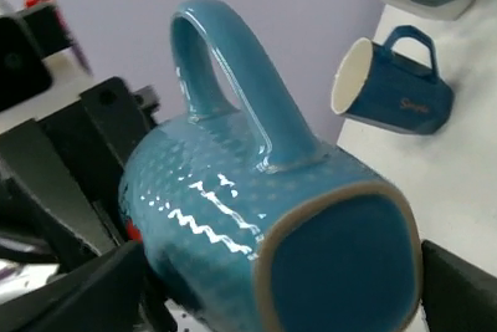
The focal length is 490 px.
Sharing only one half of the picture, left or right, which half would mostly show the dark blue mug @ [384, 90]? Right.
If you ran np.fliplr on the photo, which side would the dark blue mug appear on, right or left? Left.
